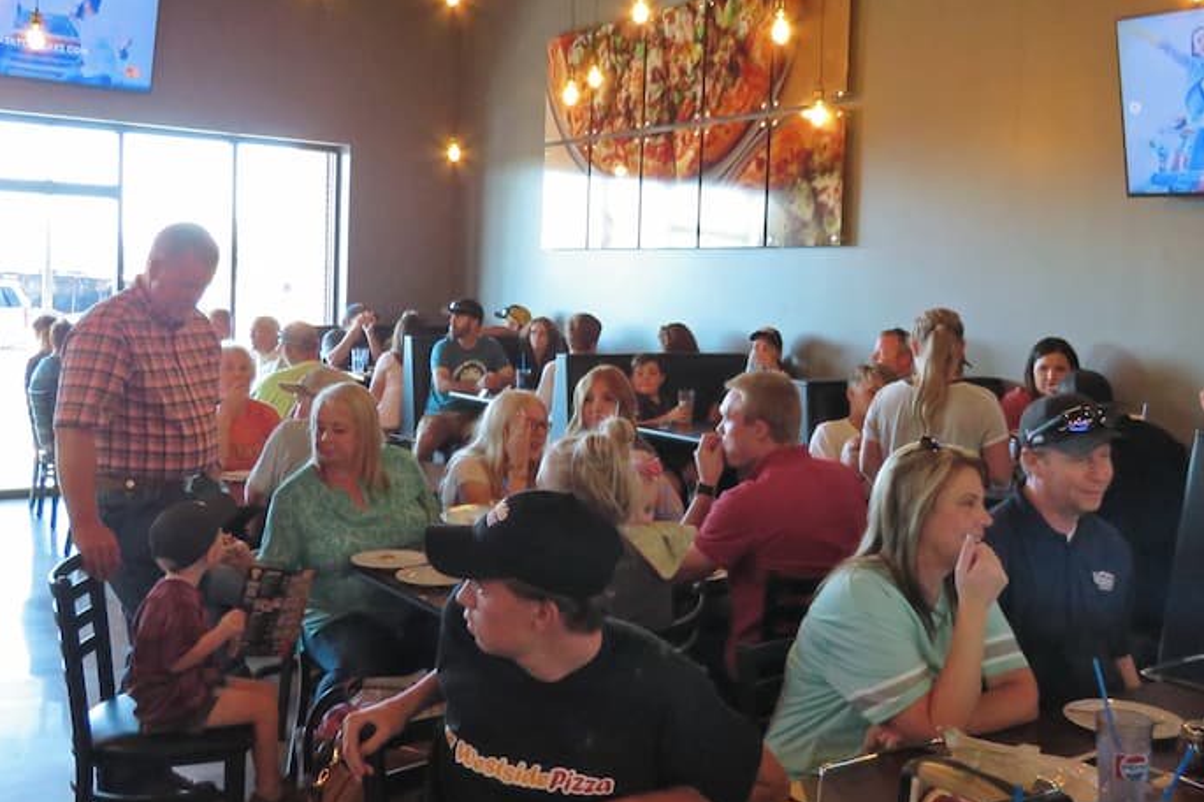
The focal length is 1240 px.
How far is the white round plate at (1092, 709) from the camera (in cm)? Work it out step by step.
Opposite edges: (1063, 709), (1183, 724)
Real size ~ 22.2 cm
Size in the image = sqrt((1183 - 1063)**2 + (724 - 709)**2) = 121 px
Distance from the camera = focal length * real size / size in the image = 1240 * 22.2 / 121 = 227.5 cm
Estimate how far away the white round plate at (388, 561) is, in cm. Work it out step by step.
Opposite edges: (351, 562), (426, 558)
Real size ~ 22.9 cm
Size in the image = sqrt((426 - 351)**2 + (562 - 558)**2) = 75 px
Distance from the camera = focal length * real size / size in the image = 1240 * 22.9 / 75 = 378.6 cm
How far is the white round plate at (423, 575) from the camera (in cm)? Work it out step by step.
Opposite edges: (394, 575), (459, 581)
Real size ~ 18.9 cm
Size in the image = sqrt((459 - 394)**2 + (581 - 575)**2) = 65 px
Distance from the camera = focal length * real size / size in the image = 1240 * 18.9 / 65 = 360.6 cm
